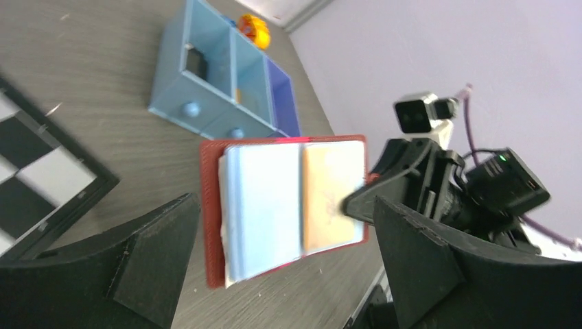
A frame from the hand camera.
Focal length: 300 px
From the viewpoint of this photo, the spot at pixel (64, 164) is 236mm away.
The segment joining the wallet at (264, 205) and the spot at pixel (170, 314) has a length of 105mm.
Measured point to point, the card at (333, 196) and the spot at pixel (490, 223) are 221mm apart.
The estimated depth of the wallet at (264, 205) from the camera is 212mm.
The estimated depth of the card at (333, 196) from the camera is 253mm.
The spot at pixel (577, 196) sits 618mm from the camera.
